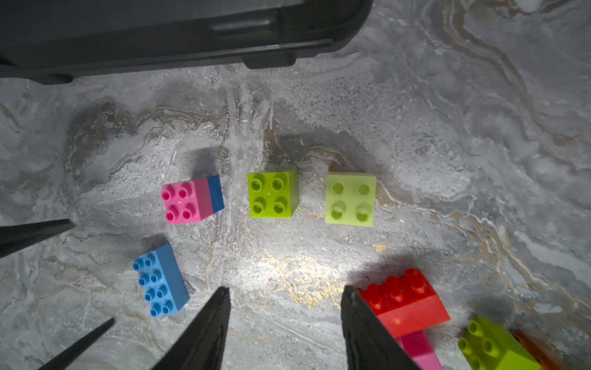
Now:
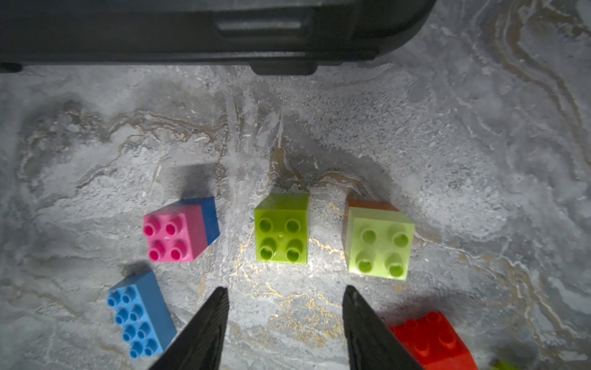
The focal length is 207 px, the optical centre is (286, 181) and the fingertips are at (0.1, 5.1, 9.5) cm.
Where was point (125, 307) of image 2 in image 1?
[147, 271]
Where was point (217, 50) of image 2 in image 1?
[215, 49]
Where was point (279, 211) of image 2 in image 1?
[267, 174]
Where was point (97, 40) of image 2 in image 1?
[129, 48]
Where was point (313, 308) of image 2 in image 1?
[305, 270]
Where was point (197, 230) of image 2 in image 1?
[204, 197]
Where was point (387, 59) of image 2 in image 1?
[354, 49]
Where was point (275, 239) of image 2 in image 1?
[264, 197]
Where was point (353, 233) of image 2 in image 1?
[327, 189]
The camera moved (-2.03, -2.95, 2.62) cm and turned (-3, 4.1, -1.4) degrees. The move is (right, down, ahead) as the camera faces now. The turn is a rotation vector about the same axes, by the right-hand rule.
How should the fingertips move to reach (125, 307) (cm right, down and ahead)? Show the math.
Same point in image 1: (147, 271)
Lens distortion: small
With the camera's turn undone = (147, 271) rotated by (3, -4.1, 1.4) degrees = (126, 259)
Parallax in y = 259 - 307 = -48 px
Pixels from centre = 259 - 181 = 78 px
Depth = (focal length * move down - pixels from centre * move ahead) / parallax = (207 * (-2.95) - 78 * 2.62) / (-48) = (-610.65 - 204.36) / (-48) = -815.01 / (-48) = 17.0 cm
Right of the camera ~ -13.3 cm
Down from the camera ~ 9.7 cm
Offset = (right, down, depth) - fingertips = (-13.3, 9.7, 17.0) - (0.1, 5.1, 9.5) = (-13.4, 4.6, 7.5) cm
Between the fingers? no
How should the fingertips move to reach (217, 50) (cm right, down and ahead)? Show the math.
Same point in image 1: (215, 49)
Lens distortion: small, but non-square pixels can throw off triangulation
Depth ~ 10.4 cm
Right of the camera ~ -3.5 cm
Down from the camera ~ -6.1 cm
Offset = (right, down, depth) - fingertips = (-3.5, -6.1, 10.4) - (0.1, 5.1, 9.5) = (-3.6, -11.2, 0.9) cm
Between the fingers? no
